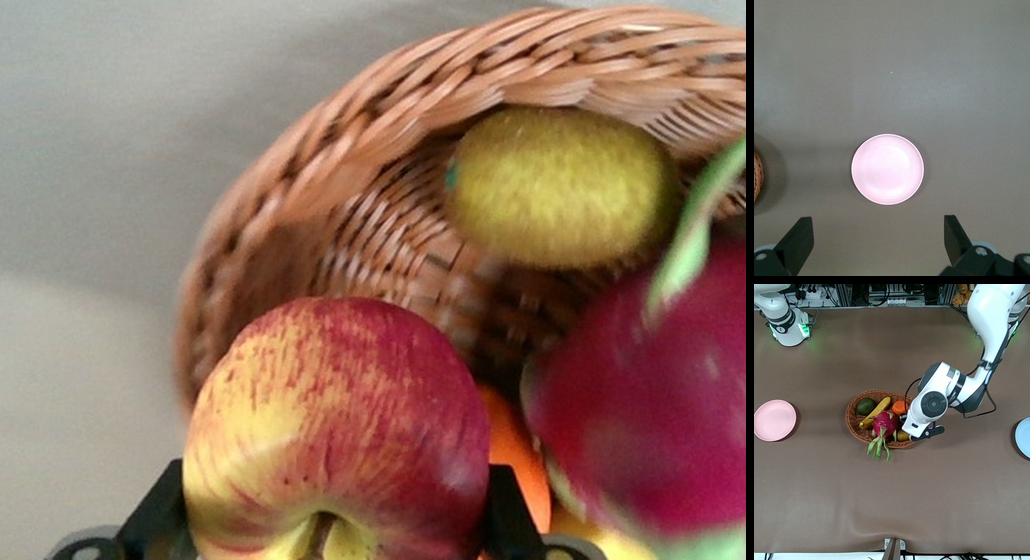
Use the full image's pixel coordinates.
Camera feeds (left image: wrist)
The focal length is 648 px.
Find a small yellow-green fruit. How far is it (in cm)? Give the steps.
Location: (561, 186)
Opposite edges: (557, 270), (567, 108)
Size in the image = sqrt((567 - 557)^2 + (270 - 108)^2) = 162 px
Actual size: about 4.6 cm
Depth = focal length * actual size / size in the image = 648 * 4.6 / 162 = 18.4 cm
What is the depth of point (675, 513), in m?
0.17
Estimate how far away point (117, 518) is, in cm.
32.3
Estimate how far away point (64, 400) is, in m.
0.29
